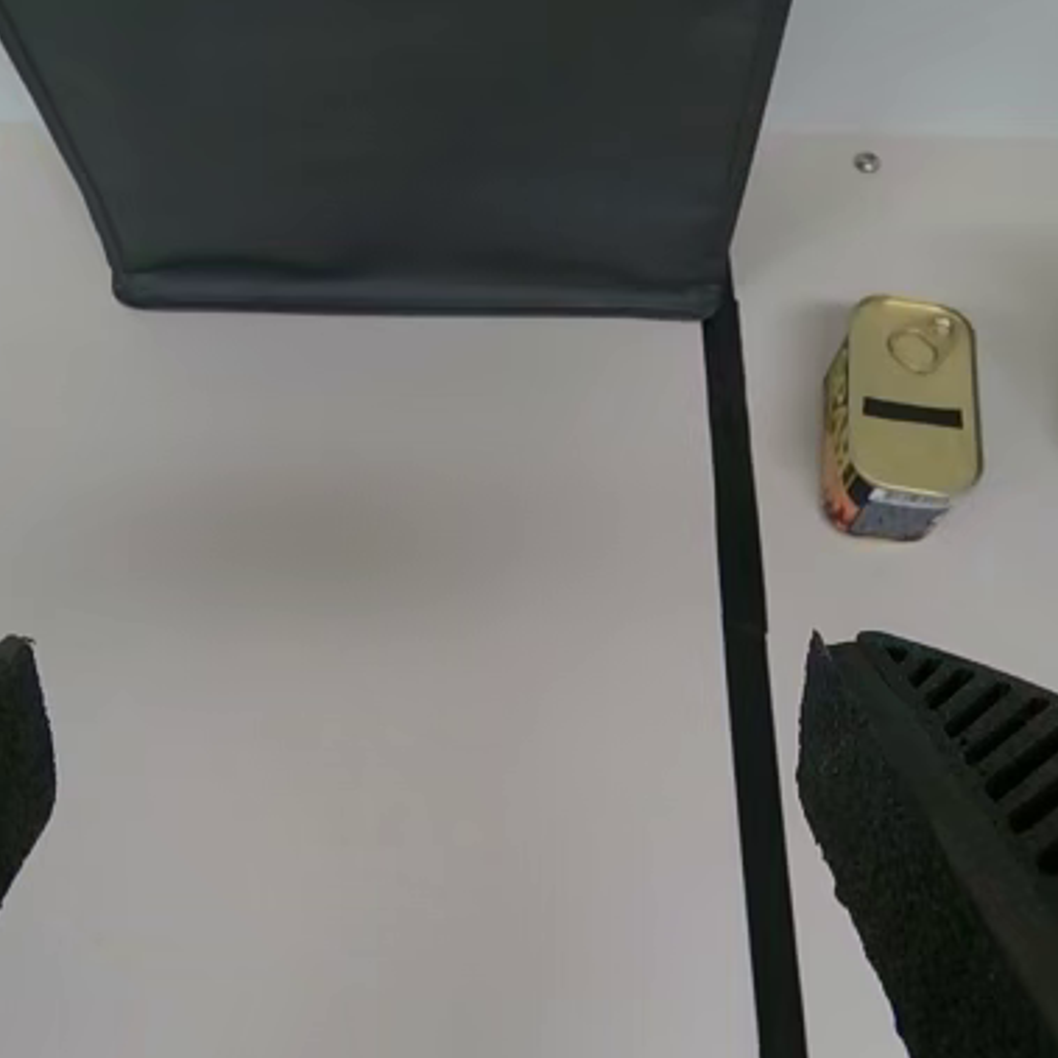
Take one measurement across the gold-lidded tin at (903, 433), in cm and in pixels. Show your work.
Actual span ~ 10.7 cm
Endpoints: (903, 300), (903, 540)
Apparent span = 540 - 300 = 240 px
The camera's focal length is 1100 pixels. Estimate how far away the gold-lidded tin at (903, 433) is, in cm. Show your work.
Distance = focal length * actual span / apparent span = 1100 * 10.7 / 240 = 49.0 cm
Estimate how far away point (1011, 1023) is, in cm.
7.1
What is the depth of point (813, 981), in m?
0.411
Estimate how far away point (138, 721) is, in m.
0.449
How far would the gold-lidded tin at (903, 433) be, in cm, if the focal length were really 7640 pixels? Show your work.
Distance = focal length * actual span / apparent span = 7640 * 10.7 / 240 = 340.6 cm
